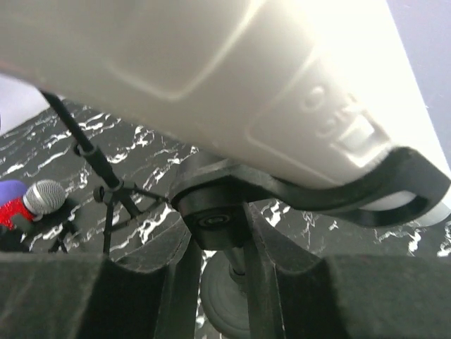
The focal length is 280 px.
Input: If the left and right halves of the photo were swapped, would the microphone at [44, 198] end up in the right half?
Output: yes
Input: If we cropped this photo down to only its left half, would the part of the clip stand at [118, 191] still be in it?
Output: yes
